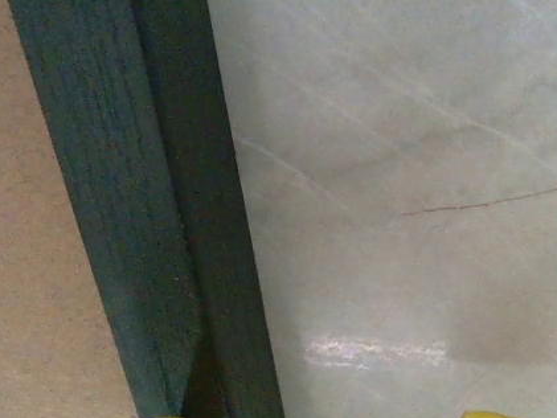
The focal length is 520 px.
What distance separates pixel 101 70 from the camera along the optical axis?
0.255 feet

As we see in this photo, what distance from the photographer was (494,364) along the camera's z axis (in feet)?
0.328

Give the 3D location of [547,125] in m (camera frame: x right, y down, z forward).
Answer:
(0.044, -0.014, 0.084)

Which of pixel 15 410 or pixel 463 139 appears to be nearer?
pixel 463 139

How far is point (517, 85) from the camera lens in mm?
83

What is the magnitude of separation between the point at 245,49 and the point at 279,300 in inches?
1.93

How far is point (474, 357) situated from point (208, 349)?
0.054 m

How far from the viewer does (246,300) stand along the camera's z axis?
9.6 cm

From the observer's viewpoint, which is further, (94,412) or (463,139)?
(94,412)

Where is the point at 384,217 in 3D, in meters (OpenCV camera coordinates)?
(0.020, 0.002, 0.096)

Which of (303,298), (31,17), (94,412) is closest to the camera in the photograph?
(31,17)

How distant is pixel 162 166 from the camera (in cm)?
7.7

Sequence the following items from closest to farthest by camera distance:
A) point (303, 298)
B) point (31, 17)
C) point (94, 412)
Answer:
point (31, 17)
point (303, 298)
point (94, 412)

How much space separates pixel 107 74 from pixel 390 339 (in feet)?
0.233

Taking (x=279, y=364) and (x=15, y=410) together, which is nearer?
(x=279, y=364)

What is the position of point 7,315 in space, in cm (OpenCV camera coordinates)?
(-6.4, 2.5, 12.5)

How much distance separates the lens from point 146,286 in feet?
0.286

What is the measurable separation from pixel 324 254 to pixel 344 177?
0.053 ft

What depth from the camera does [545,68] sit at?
0.082m

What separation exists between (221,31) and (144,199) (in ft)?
0.108

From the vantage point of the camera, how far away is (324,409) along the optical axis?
0.113 m

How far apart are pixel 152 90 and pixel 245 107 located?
24 mm

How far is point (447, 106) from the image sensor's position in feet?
0.285
